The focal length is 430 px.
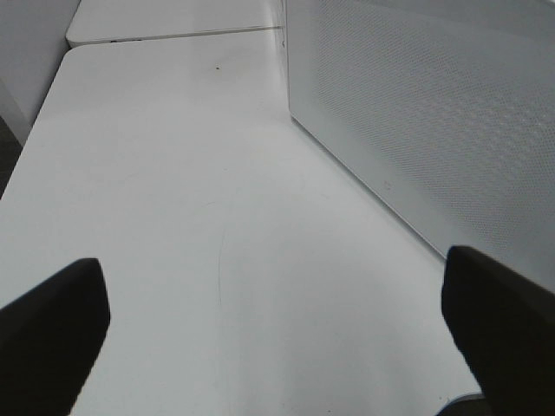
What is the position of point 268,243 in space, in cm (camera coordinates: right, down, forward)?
(-0.8, 5.5, 42.7)

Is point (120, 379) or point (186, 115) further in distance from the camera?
point (186, 115)

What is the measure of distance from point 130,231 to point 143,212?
2.6cm

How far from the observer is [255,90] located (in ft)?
1.953

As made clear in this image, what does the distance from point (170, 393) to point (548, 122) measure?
0.326 meters

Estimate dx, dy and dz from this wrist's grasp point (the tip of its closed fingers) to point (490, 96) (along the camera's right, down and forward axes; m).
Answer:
(0.139, -0.092, 0.158)

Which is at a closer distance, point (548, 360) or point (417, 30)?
point (548, 360)

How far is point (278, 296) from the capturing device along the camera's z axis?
389 mm

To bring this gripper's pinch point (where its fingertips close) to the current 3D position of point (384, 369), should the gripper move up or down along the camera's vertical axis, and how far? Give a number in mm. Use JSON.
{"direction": "down", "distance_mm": 112}

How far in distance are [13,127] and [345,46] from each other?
0.459m

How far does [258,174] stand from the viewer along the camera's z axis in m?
0.490

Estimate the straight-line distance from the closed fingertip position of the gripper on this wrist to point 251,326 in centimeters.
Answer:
26.8

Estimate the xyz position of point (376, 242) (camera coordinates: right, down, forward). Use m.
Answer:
(0.099, 0.052, 0.421)

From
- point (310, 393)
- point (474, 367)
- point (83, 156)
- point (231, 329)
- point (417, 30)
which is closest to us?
point (474, 367)

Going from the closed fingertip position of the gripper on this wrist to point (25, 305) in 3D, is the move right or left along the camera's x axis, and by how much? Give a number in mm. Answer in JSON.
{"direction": "left", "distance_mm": 53}

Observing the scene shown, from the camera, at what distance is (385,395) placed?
0.331 m

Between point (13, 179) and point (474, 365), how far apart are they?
21.20 inches

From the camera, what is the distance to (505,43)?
255mm

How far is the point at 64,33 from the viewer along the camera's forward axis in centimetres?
71.4

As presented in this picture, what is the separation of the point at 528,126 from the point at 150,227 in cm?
35.0

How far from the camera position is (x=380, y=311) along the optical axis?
375mm

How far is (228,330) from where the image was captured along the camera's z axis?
1.217 feet

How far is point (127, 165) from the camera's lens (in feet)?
1.683

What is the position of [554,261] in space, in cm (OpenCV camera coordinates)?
(18.7, 4.8, 29.0)

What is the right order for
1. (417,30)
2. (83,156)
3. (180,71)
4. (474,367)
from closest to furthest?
(474,367), (417,30), (83,156), (180,71)

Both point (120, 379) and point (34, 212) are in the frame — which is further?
point (34, 212)

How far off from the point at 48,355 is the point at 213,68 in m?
0.584
